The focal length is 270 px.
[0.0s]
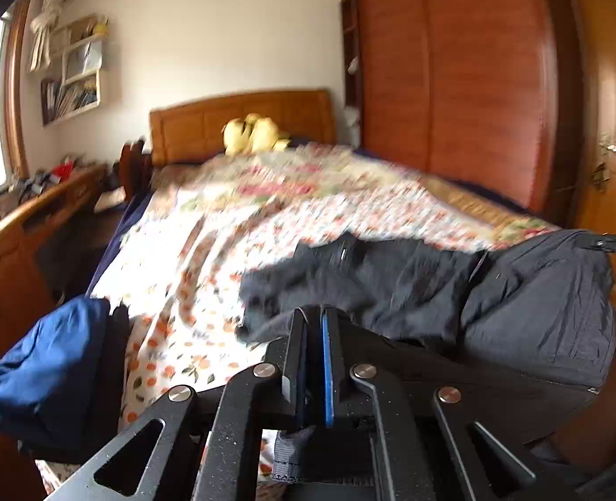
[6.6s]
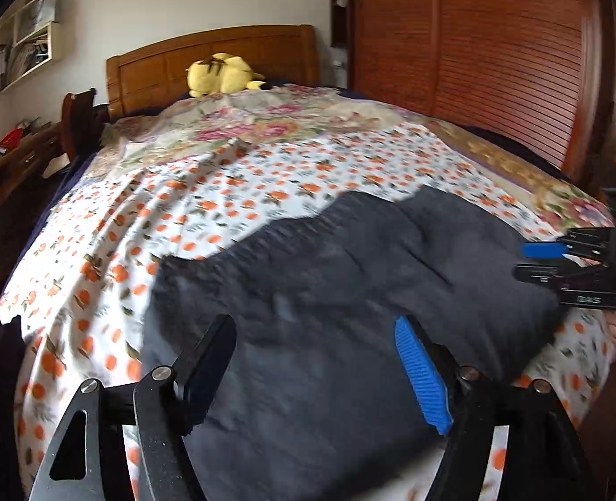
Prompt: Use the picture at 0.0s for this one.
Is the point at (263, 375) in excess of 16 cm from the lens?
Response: Nope

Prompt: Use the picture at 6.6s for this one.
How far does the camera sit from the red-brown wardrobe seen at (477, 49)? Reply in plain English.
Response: The camera is 68.6 cm from the red-brown wardrobe seen at (477, 49).

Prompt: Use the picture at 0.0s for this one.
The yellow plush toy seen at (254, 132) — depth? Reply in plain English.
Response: Somewhere near 172.7 cm.

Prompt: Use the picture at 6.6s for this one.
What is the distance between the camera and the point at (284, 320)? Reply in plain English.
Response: It's roughly 26.7 cm from the lens.

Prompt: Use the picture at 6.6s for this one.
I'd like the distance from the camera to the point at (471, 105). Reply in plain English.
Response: That's 84.2 cm.

